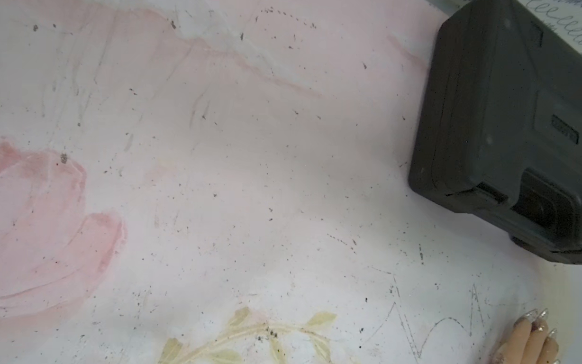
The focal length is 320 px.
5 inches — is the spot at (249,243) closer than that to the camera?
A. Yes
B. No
B
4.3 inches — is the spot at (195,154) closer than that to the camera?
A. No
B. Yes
A
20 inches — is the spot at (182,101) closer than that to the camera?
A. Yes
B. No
A
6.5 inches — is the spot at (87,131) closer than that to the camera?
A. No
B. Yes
A
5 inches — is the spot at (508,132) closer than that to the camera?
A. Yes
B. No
B
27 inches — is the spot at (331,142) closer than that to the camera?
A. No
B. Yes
B
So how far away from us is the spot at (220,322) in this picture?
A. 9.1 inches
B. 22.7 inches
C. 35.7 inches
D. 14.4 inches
A
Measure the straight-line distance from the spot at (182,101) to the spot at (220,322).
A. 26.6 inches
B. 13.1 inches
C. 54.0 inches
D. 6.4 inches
D
